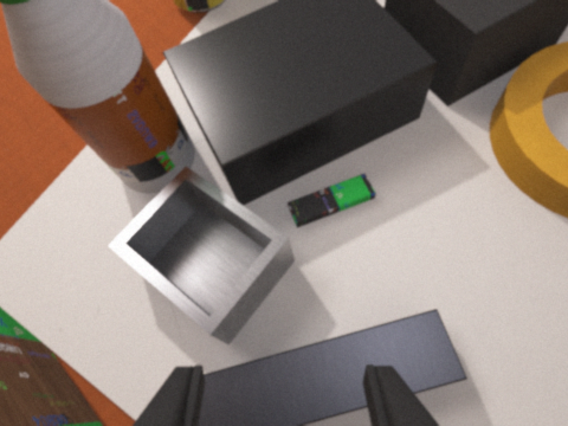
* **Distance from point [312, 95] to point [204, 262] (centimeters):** 11.2
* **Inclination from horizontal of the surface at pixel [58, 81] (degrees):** 66
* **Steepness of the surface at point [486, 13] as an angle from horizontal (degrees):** 0
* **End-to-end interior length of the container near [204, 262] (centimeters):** 6.1
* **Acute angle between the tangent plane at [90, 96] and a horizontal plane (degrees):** 90
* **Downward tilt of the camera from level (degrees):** 64
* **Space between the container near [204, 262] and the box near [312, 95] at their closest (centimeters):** 0.7
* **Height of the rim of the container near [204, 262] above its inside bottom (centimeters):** 3.1
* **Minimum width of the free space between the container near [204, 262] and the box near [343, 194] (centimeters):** 1.7
